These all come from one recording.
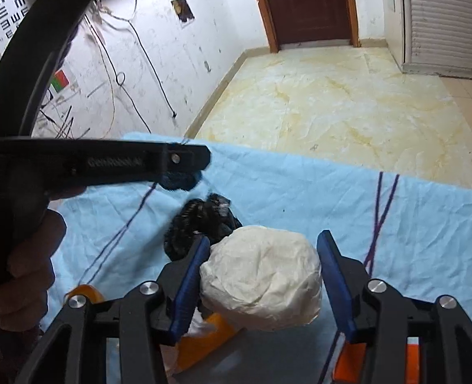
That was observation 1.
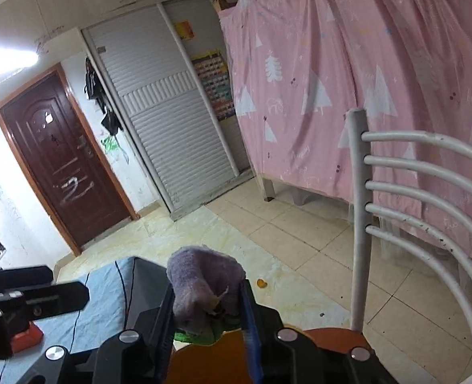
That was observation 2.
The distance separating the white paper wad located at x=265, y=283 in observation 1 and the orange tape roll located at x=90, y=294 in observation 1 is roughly 5.8 inches.
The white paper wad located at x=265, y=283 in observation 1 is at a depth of 3.6 inches.
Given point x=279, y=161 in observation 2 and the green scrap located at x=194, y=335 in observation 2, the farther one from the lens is point x=279, y=161 in observation 2.
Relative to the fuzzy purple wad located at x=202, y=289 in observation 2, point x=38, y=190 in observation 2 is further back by 75.0 inches.
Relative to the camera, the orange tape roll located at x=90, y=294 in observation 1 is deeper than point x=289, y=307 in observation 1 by 2.9 inches.
